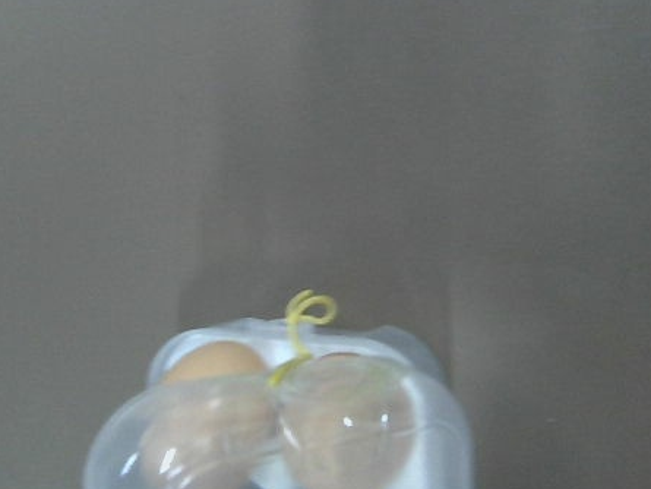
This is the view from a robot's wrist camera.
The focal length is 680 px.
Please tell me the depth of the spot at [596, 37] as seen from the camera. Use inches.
8.6 in

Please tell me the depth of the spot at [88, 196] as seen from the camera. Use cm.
29.6 cm

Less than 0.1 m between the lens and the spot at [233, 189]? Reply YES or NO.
NO

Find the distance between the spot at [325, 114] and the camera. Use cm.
25.4 cm

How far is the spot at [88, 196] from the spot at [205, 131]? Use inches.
2.6 in

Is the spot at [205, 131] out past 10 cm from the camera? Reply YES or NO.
YES

